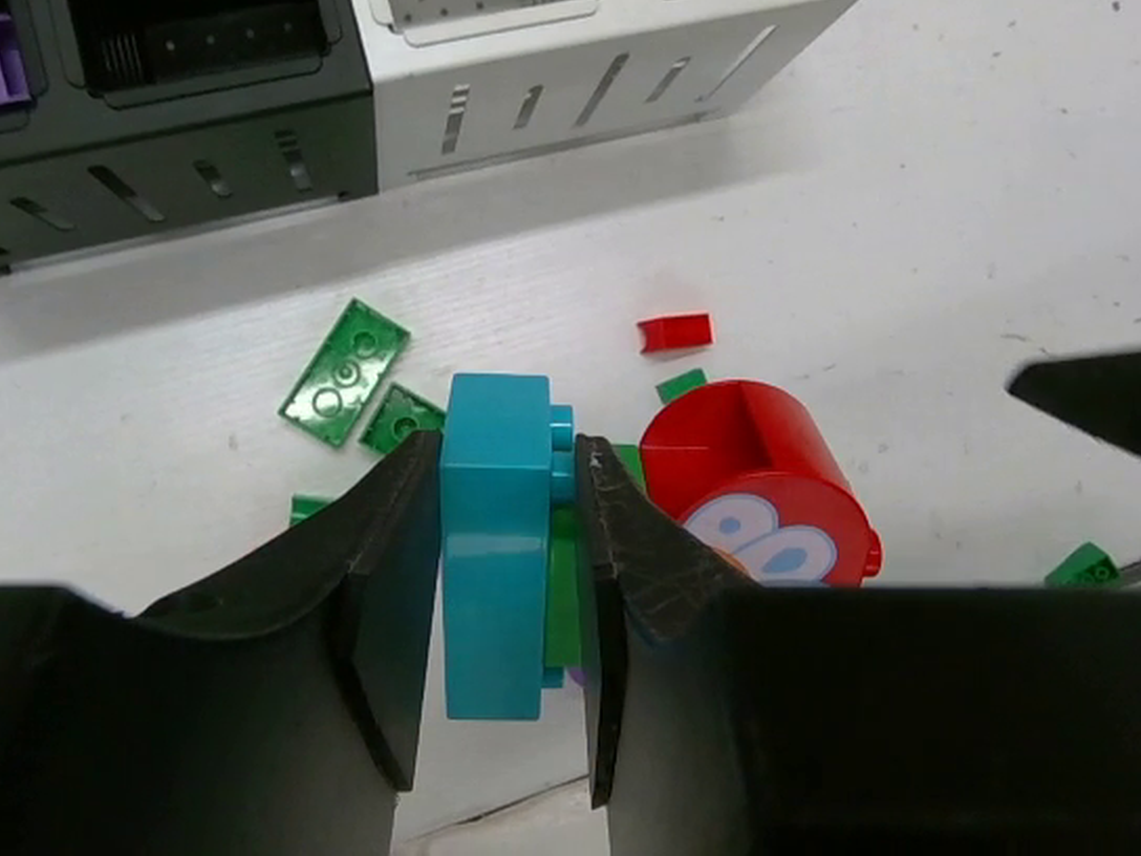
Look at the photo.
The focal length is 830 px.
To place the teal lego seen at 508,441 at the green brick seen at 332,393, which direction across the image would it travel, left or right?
left

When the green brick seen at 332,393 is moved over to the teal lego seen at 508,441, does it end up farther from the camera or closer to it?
closer

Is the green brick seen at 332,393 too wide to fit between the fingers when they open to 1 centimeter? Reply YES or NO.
YES

